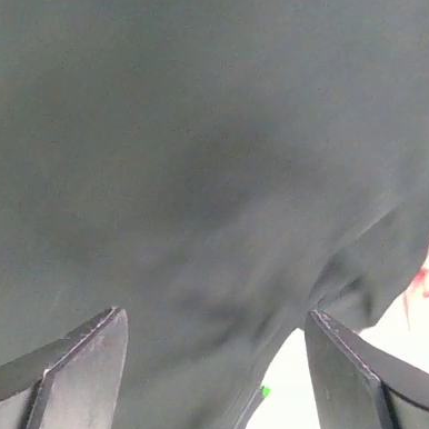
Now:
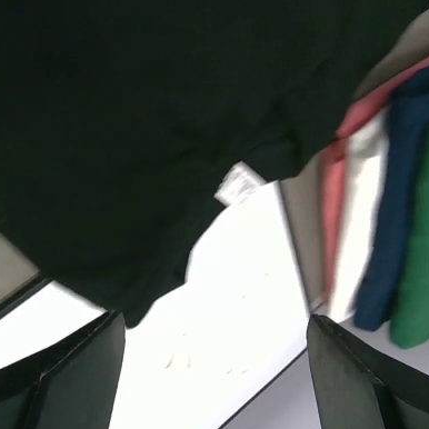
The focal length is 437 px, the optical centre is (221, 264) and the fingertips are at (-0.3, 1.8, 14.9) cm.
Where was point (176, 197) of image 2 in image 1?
[215, 387]
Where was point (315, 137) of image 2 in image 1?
[389, 281]
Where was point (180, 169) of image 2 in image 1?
[218, 356]
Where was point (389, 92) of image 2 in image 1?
out of view
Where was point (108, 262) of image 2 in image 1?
out of view
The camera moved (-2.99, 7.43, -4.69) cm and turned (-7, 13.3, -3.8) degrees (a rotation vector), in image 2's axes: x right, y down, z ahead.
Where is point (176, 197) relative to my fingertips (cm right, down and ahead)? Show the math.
Match in image 1: (215, 387)
Lens distortion: small
Without the rotation = (215, 387) rotated by (7, -13.3, 3.8) degrees = (106, 330)
Disparity in y = 330 - 197 = 133 px
Pixels from centre = 330 - 264 = 66 px
Depth = (focal length · move down - pixels from centre · move ahead) / disparity = (437 · 7.43 - 66 · (-4.69)) / 133 = (3246.91 - (-309.54)) / 133 = 3556.45 / 133 = 26.7 cm
Right of the camera = (x - centre x) · depth / focal length = (176 - 221) · 26.7 / 437 = -2.7 cm
Down from the camera = (y - centre y) · depth / focal length = (197 - 264) · 26.7 / 437 = -4.1 cm
Offset = (right, down, depth) - fingertips = (-2.7, -4.1, 26.7) - (-0.3, 1.8, 14.9) = (-2.4, -5.9, 11.8) cm
Would the fingertips close on that exact spot? no
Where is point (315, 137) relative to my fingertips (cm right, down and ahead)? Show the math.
Match in image 1: (389, 281)
Lens distortion: small
Without the rotation = (389, 281) rotated by (7, -13.3, 3.8) degrees = (281, 235)
Disparity in y = 235 - 137 = 98 px
Pixels from centre = 235 - 264 = -29 px
Depth = (focal length · move down - pixels from centre · move ahead) / disparity = (437 · 7.43 - (-29) · (-4.69)) / 98 = (3246.91 - 136.01) / 98 = 3110.9 / 98 = 31.7 cm
Right of the camera = (x - centre x) · depth / focal length = (315 - 221) · 31.7 / 437 = 6.8 cm
Down from the camera = (y - centre y) · depth / focal length = (137 - 264) · 31.7 / 437 = -9.2 cm
Offset = (right, down, depth) - fingertips = (6.8, -9.2, 31.7) - (-0.3, 1.8, 14.9) = (7.1, -11.0, 16.8) cm
Would the fingertips close on that exact spot? no
